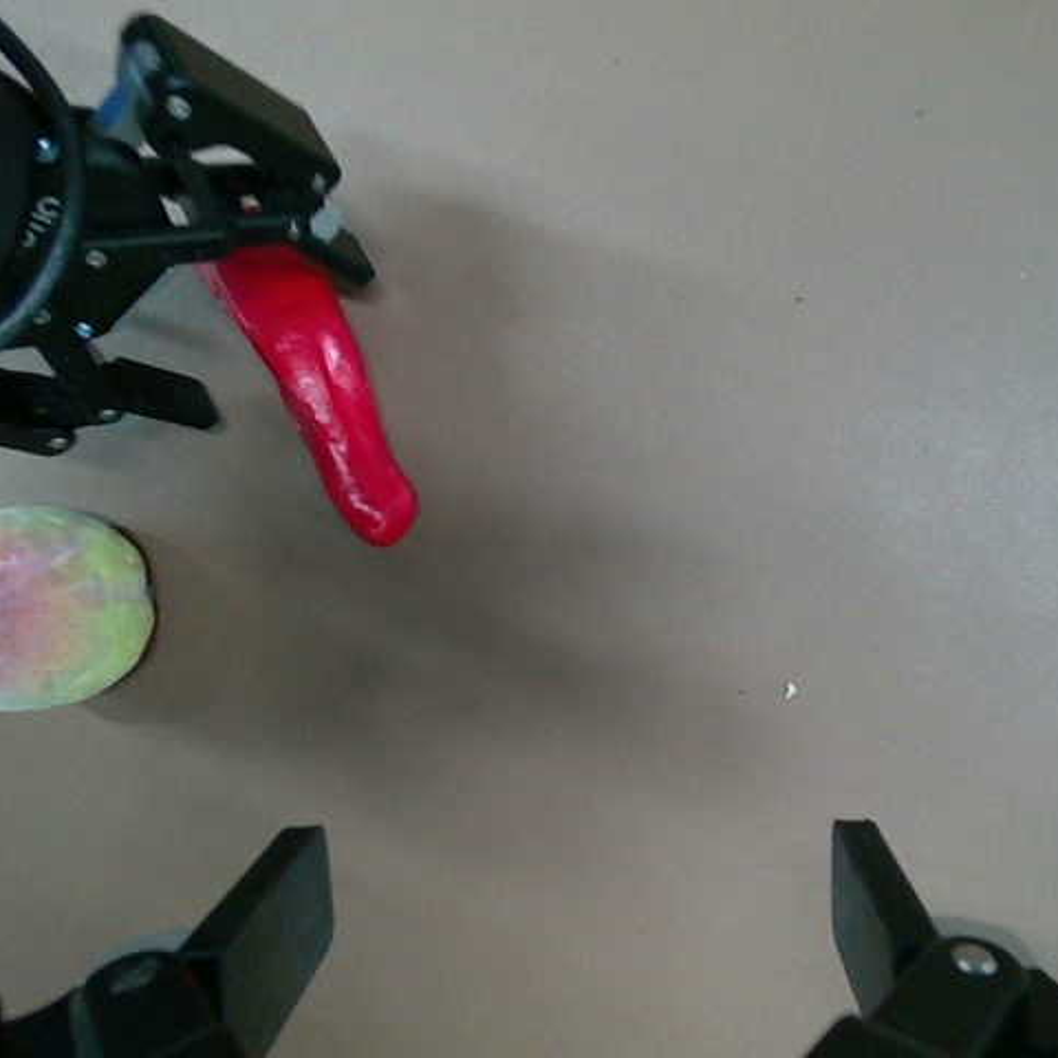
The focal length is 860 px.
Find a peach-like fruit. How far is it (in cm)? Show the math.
Position in the image: (34, 609)
Edge pixels: (41, 508), (41, 708)
Span in the image = 708 - 508 = 200 px
True span: about 7.4 cm
Distance = focal length * true span / span in the image = 860 * 7.4 / 200 = 31.8 cm
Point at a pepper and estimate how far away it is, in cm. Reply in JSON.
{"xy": [331, 400], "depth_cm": 30.5}
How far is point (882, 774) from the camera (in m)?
0.304
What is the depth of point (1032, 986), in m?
0.100
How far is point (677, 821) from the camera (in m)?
0.316
